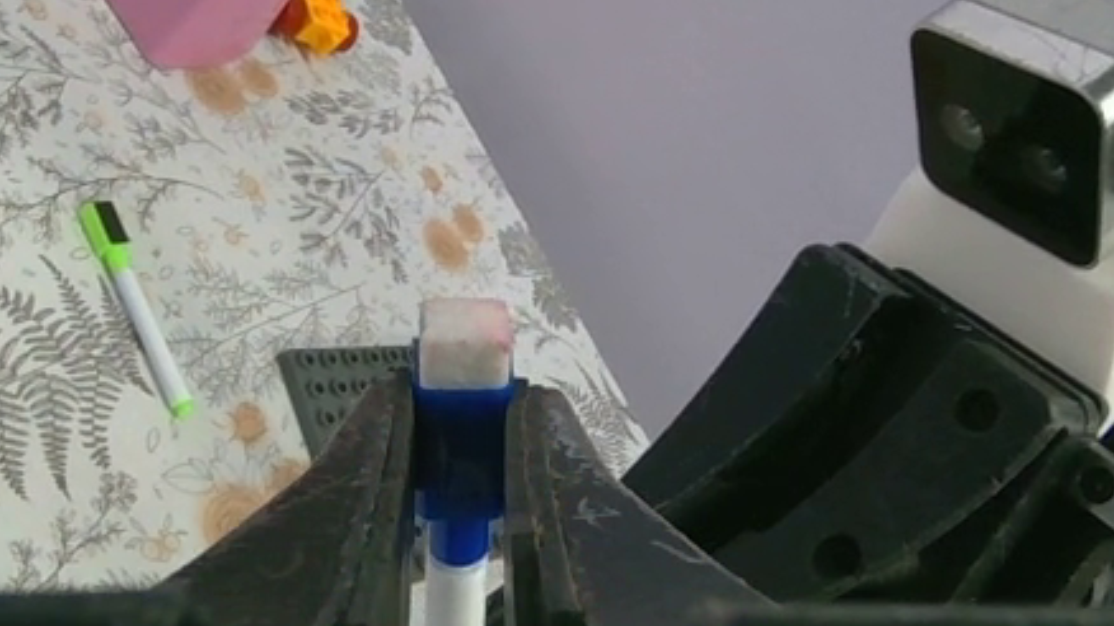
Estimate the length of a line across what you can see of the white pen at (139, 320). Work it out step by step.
Actual size ~ 10.7 cm
Edge pixels: (92, 201), (179, 418)
Size in the image = sqrt((179 - 92)**2 + (418 - 201)**2) = 234 px
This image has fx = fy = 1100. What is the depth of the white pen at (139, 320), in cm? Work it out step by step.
Depth = focal length * actual size / size in the image = 1100 * 10.7 / 234 = 50.3 cm
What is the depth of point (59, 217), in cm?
49.5
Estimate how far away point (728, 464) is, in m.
0.197
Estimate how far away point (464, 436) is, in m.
0.134
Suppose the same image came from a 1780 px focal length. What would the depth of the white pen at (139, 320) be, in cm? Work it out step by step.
Depth = focal length * actual size / size in the image = 1780 * 10.7 / 234 = 81.4 cm
